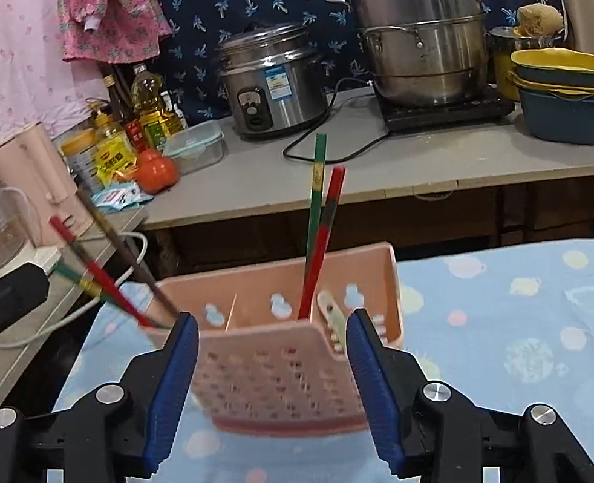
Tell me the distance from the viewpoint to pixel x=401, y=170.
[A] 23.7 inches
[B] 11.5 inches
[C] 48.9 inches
[A]
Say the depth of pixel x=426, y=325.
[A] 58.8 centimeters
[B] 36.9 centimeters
[B]
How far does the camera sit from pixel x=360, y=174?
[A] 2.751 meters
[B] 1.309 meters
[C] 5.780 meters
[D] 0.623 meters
[D]
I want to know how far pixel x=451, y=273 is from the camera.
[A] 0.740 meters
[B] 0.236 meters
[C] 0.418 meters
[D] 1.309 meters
[C]
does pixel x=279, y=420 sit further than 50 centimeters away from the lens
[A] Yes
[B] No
[B]
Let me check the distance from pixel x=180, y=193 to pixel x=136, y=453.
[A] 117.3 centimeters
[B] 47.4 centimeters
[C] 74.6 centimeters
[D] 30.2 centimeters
[C]
